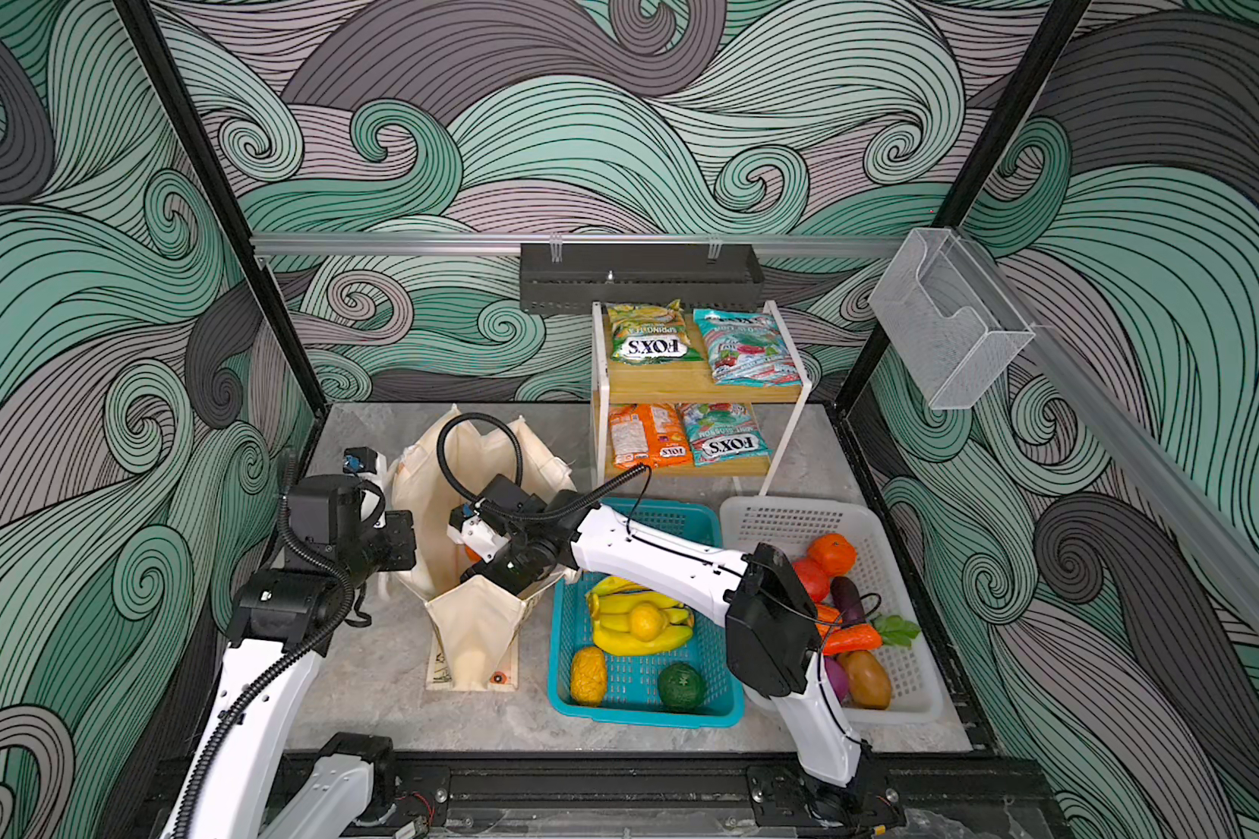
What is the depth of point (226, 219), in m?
0.914
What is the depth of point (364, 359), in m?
1.190
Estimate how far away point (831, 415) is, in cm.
125.7
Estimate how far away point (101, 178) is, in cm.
68.5
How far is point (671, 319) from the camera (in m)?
0.837
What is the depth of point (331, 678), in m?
0.856
